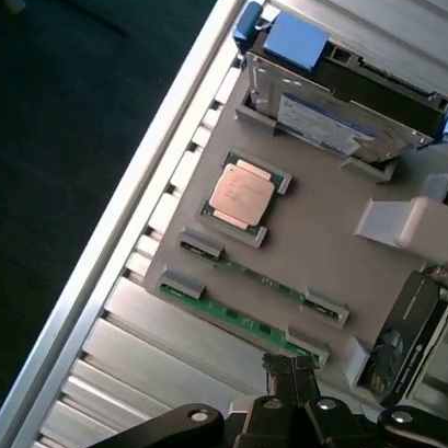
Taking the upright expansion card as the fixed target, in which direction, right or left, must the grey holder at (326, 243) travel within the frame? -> Right.
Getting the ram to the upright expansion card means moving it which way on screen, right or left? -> Right.
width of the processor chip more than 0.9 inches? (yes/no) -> Yes.
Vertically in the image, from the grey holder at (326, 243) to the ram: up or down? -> Down.
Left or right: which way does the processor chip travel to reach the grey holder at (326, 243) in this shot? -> Right.
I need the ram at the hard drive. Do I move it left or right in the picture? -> Right.
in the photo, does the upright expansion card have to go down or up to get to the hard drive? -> Up.
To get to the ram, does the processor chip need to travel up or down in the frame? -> Down.
